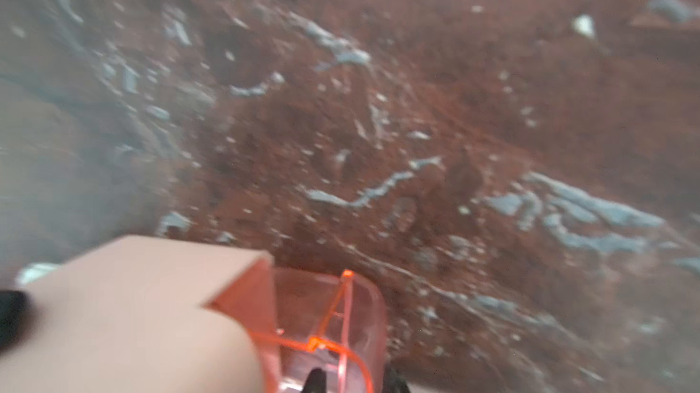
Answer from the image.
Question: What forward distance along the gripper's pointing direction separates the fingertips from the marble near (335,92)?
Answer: approximately 22 mm

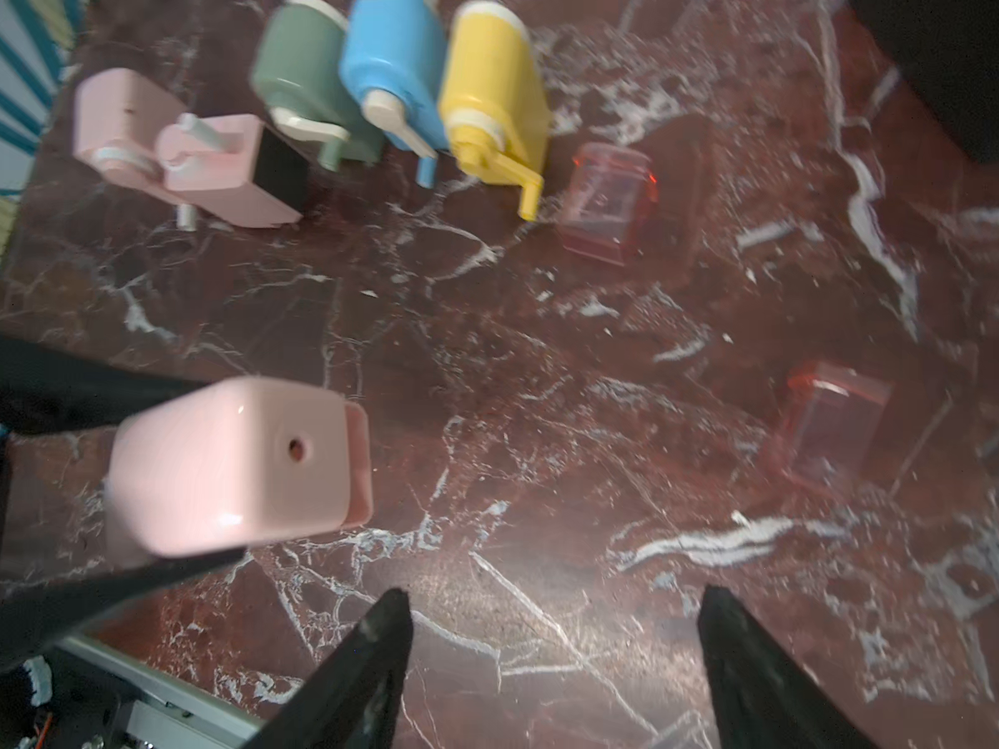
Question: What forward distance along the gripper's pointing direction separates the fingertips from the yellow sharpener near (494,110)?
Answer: approximately 214 mm

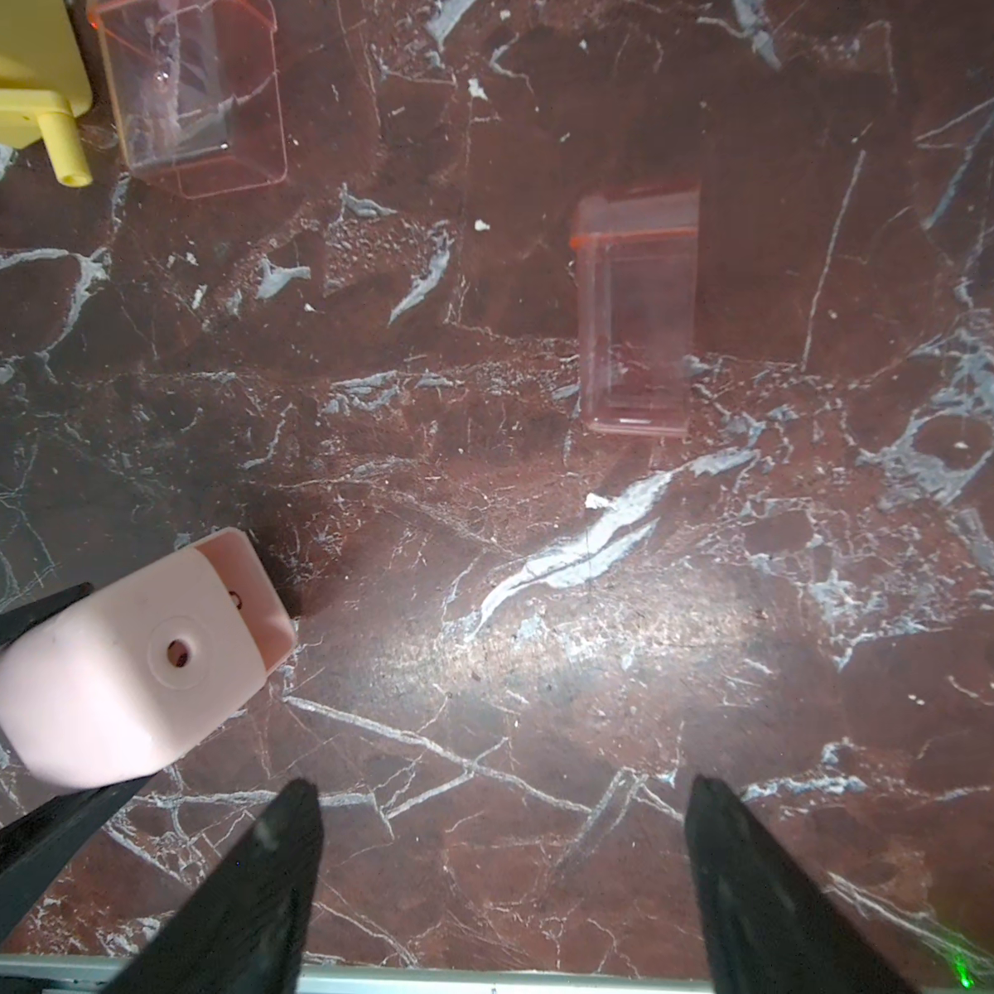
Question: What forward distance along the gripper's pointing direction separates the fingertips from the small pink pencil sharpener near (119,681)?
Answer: approximately 58 mm

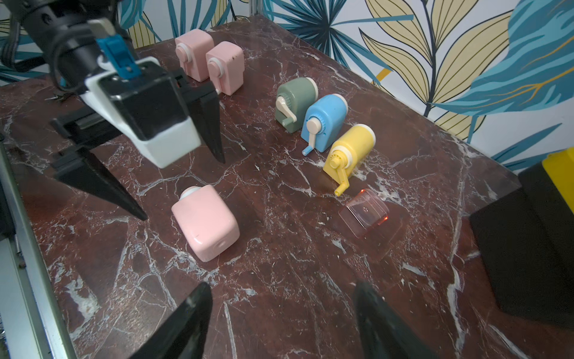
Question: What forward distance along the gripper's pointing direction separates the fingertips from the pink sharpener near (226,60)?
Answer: approximately 388 mm

